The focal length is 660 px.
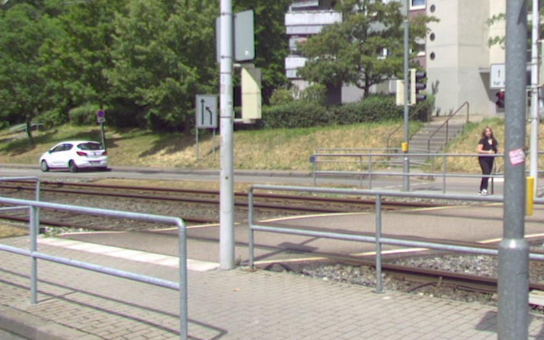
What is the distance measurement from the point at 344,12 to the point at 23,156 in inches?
948

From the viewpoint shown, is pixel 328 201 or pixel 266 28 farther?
pixel 266 28

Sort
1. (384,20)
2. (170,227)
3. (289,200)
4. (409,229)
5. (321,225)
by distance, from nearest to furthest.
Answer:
(409,229)
(321,225)
(170,227)
(289,200)
(384,20)

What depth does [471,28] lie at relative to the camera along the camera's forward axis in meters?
36.7

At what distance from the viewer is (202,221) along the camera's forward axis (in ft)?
39.6

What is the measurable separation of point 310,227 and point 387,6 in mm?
26650

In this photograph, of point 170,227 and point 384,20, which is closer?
point 170,227

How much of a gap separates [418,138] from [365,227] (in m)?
16.9

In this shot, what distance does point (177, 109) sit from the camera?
34654mm

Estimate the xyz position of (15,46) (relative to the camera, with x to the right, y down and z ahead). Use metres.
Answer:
(-16.59, -7.95, 46.03)

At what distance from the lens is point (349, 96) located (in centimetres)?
4193

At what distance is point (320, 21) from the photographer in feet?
138

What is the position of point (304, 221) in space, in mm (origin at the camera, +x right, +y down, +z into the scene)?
(544, 806, 10808)

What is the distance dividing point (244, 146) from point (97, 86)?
12.4 metres

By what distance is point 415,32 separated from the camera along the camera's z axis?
35.1 metres

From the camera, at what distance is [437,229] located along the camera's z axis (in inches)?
365

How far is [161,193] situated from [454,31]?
23587mm

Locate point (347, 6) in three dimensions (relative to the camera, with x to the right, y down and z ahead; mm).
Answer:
(4079, -8453, 34906)

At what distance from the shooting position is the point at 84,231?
1122 centimetres

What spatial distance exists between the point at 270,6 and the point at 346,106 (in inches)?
575

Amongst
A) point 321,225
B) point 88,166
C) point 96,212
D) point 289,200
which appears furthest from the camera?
point 88,166

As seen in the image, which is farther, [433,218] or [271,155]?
[271,155]

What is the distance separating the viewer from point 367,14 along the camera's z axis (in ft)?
112
